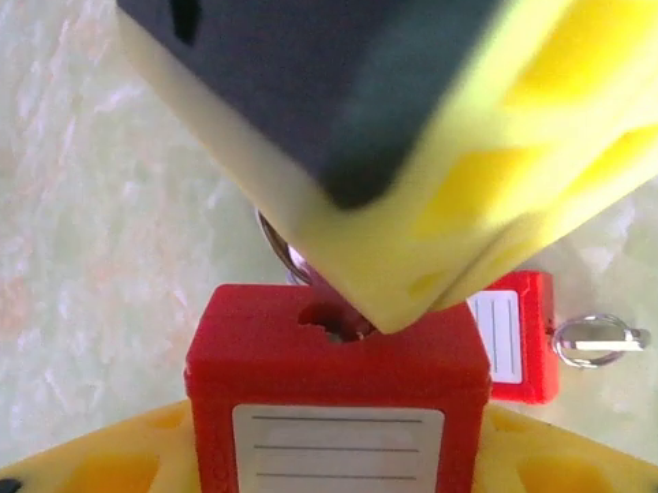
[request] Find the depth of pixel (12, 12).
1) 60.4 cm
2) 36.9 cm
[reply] 2
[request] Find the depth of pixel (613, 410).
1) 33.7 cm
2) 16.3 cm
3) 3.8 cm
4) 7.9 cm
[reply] 2
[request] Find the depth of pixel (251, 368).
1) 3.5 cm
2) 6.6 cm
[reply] 2
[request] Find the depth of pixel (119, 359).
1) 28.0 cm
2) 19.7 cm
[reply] 1
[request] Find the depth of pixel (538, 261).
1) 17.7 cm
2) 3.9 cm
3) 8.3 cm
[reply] 1
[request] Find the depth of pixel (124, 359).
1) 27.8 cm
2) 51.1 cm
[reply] 1
